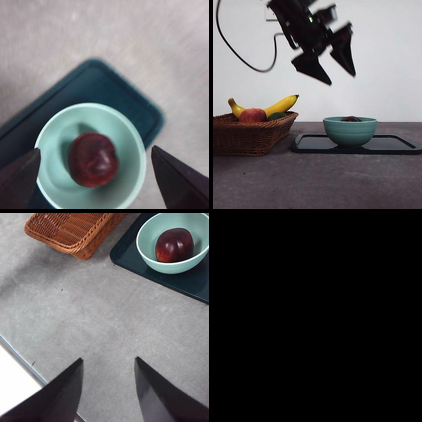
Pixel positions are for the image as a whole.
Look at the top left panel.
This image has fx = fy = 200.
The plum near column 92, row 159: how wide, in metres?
0.056 m.
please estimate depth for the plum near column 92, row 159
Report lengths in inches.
8.4 in.
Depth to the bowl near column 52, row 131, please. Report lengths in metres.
0.236 m.
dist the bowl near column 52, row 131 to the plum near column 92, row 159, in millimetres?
61 mm.
